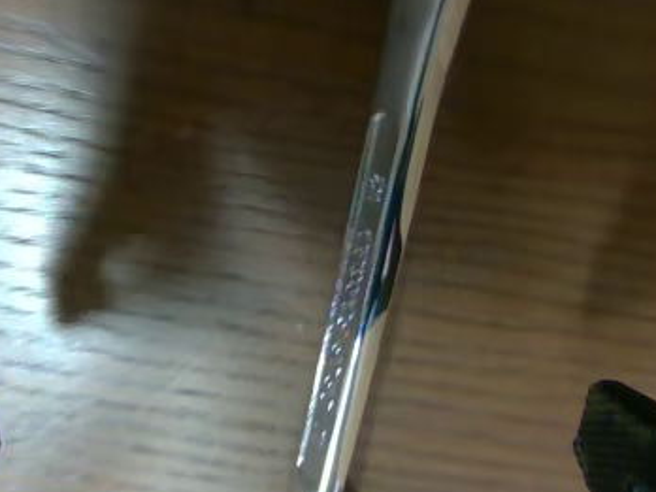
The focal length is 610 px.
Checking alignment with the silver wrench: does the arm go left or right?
Right
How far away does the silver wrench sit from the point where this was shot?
3.8 in
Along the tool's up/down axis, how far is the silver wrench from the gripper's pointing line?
Up 1.8 in
